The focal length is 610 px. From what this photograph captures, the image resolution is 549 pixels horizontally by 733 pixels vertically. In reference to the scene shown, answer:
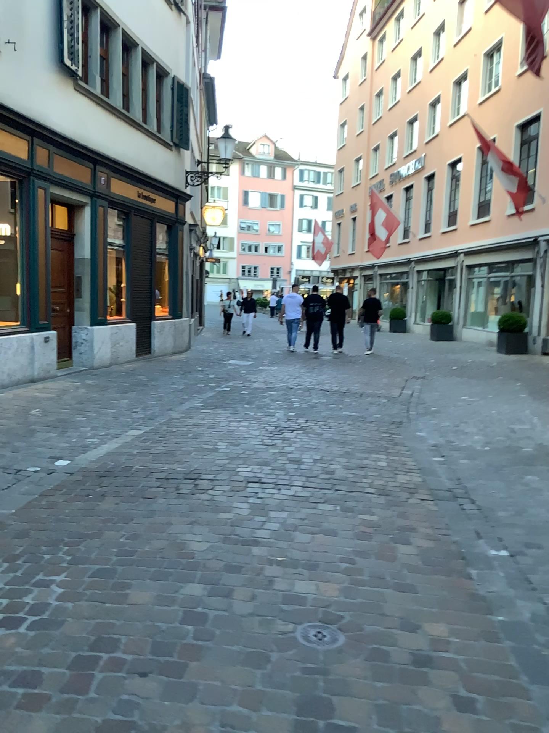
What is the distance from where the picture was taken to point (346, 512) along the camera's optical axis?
3654 millimetres

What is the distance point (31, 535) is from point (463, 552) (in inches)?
89.3

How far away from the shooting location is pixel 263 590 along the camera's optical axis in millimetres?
2637

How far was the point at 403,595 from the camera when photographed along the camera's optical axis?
8.79ft

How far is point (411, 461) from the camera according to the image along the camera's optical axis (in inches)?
192

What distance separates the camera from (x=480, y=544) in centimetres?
330

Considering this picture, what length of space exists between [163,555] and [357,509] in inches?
51.4

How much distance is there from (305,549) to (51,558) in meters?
1.24

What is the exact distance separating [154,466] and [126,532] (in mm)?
1246

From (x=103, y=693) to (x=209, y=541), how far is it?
4.07ft

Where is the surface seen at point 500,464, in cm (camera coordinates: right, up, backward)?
(184, -85, -492)

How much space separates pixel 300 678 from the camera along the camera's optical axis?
6.64ft

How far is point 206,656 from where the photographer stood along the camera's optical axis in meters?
2.13

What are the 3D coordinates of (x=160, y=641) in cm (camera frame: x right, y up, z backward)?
(-41, -103, -221)

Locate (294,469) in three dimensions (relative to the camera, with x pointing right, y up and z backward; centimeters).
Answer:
(16, -82, -451)

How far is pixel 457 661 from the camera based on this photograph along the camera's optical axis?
2215 mm

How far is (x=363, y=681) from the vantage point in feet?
6.69
